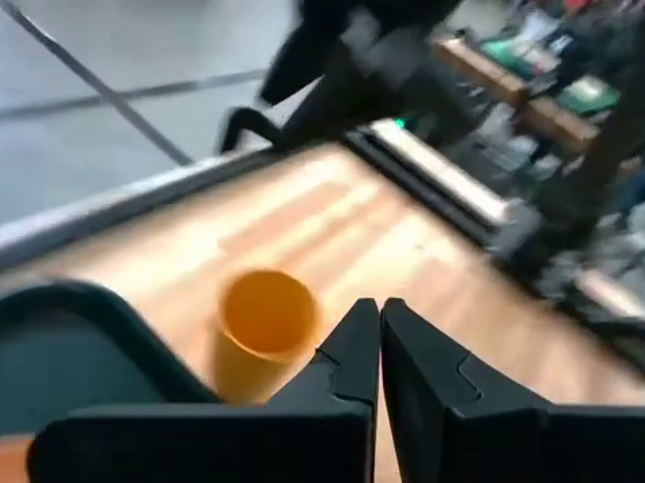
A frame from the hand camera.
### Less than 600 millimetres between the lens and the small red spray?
no small red spray in this image

### cup visible?
yes

### is pixel x=409, y=400 further away than 100 millimetres from cam
no

### Now find how far pixel x=120, y=47 is from pixel x=589, y=256. Roughly is fine. Say it as you would aloud.
two thousand four hundred twenty-three millimetres

